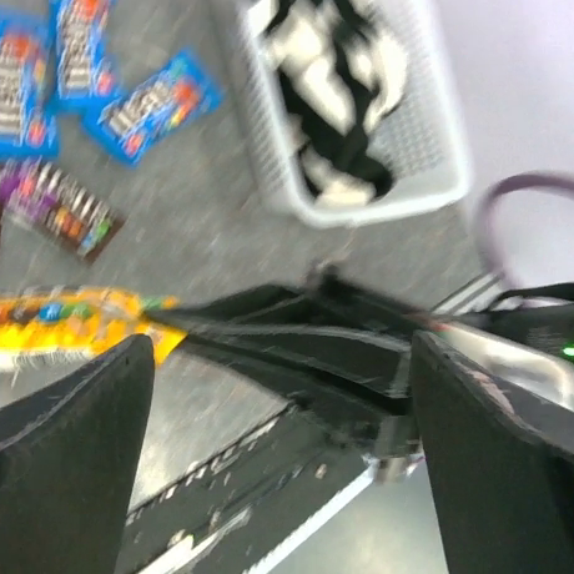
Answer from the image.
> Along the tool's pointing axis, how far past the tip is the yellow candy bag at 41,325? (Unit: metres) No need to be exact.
0.05 m
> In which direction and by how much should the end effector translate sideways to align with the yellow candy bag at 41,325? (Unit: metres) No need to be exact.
left: 0.10 m
